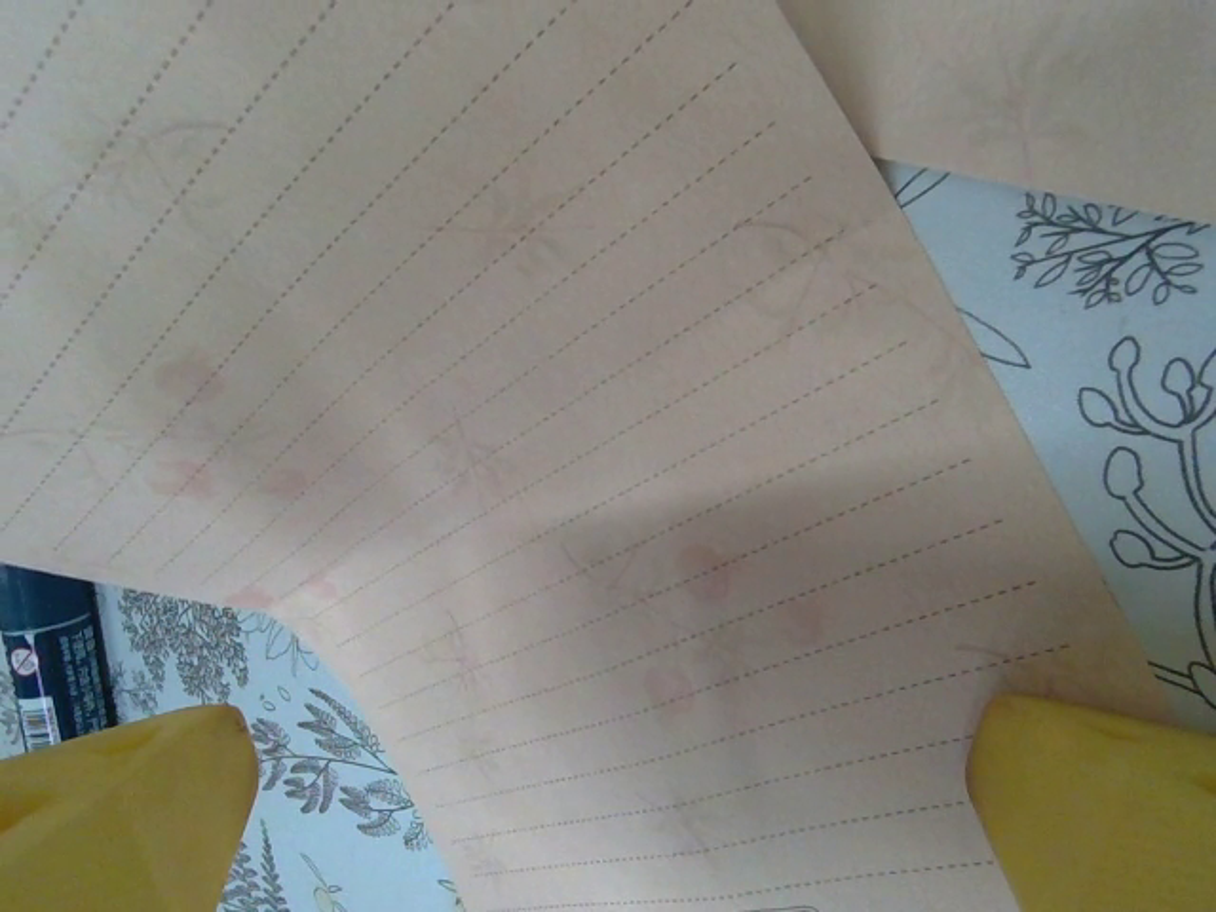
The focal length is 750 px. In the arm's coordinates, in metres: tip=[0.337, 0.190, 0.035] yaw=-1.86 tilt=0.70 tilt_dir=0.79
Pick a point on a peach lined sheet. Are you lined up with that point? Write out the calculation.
Peach lined sheet: pixel (570, 437)
Spot straight below the gripper: (717, 670)
Gap right in the image ≈ -0.023 m
Gap up in the image ≈ 0.035 m
Image right, in the arm's axes = (cos(yaw), sin(yaw)) = (cos(-1.86), sin(-1.86)) = (-0.285, -0.958)
Image up, in the arm's axes = (-sin(yaw), cos(yaw)) = (0.958, -0.285)
Move = gap right × image right + gap up × image up = -0.023 × (-0.285, -0.958) + 0.035 × (0.958, -0.285) = (0.040, 0.012) m
Target = tip + move = (0.337, 0.190) + (0.040, 0.012) = (0.377, 0.202) m
Length of the move = √(0.040² + 0.012²) = 0.042 m
Lined up (within 0.02 m)? 0.042 ≥ 0.02, so no
